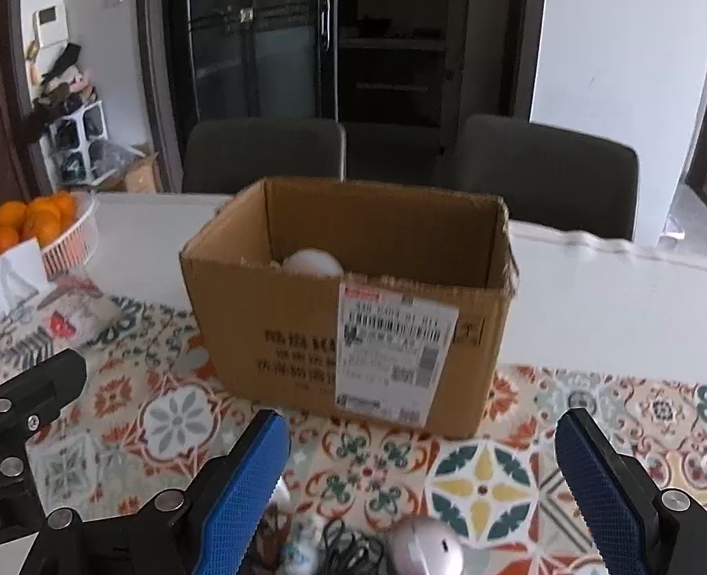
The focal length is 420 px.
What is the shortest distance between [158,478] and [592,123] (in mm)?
1474

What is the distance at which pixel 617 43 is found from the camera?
97.5 cm

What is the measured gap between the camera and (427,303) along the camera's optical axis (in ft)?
0.805

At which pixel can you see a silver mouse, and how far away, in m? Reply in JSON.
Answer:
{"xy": [426, 554], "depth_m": 0.227}

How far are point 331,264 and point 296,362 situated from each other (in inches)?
4.82

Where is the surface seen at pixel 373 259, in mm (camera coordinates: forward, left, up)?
(408, -20, 27)

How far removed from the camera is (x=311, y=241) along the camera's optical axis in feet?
1.373

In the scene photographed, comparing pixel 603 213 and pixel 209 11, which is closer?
pixel 603 213

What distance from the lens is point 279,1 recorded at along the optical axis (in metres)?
1.318

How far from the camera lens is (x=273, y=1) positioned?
4.341 ft

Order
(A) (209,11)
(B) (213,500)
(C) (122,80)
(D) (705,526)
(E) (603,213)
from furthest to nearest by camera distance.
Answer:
(C) (122,80), (A) (209,11), (E) (603,213), (B) (213,500), (D) (705,526)

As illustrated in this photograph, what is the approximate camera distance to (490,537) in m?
0.256

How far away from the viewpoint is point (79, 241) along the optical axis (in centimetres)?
56.8

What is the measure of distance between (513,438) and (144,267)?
0.535 meters

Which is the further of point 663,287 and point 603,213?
point 603,213

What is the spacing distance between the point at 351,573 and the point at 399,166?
2.624 m

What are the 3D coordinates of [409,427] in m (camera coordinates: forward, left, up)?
(0.328, -0.044, -0.114)

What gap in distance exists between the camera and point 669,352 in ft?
1.235
